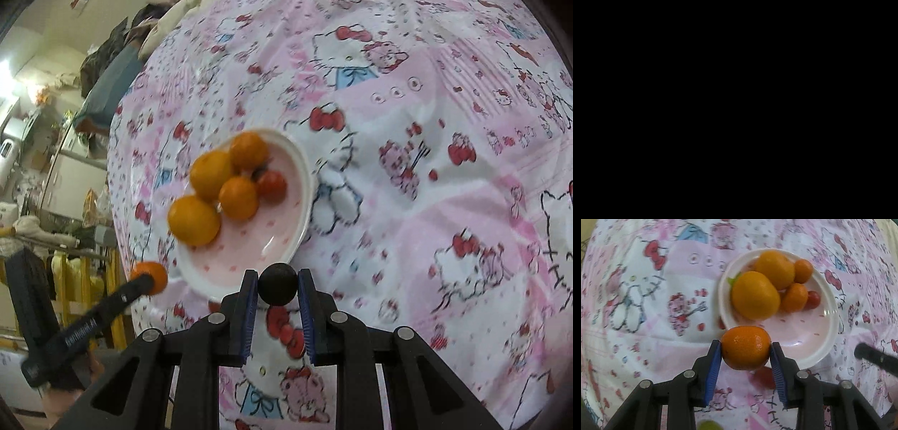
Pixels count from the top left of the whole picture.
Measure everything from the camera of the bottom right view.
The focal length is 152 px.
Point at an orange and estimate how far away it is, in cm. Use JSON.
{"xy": [746, 347], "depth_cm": 10.7}
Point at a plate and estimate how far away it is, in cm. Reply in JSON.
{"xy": [823, 346], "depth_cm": 20.4}
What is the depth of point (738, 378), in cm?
18.0
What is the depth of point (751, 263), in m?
0.229
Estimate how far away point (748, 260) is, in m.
0.226
